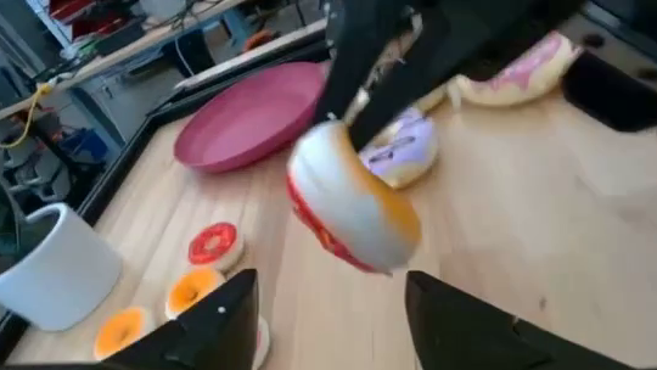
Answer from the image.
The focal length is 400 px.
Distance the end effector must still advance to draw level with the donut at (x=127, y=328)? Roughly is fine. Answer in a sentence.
The remaining forward travel before the fingers are even with the donut at (x=127, y=328) is 0.14 m.
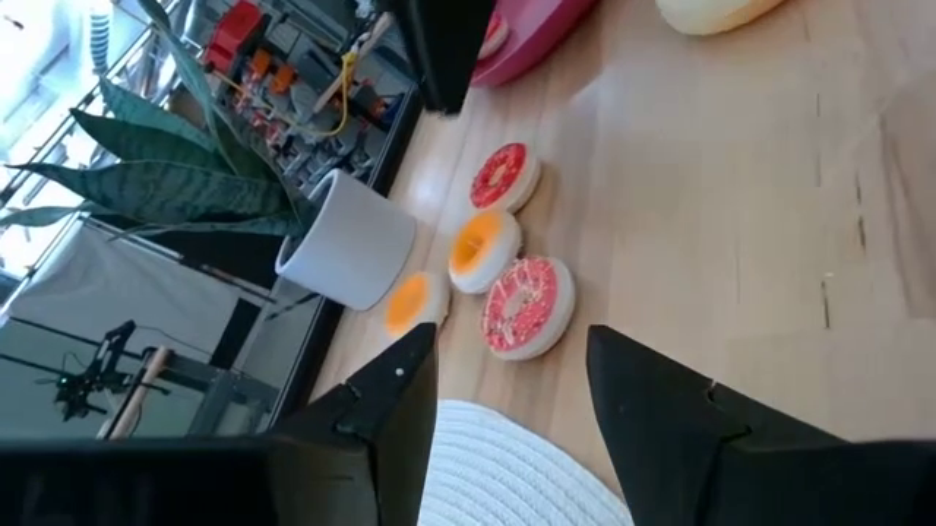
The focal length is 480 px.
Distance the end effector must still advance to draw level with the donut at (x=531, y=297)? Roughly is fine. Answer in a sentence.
The remaining forward travel before the fingers are even with the donut at (x=531, y=297) is 0.09 m.
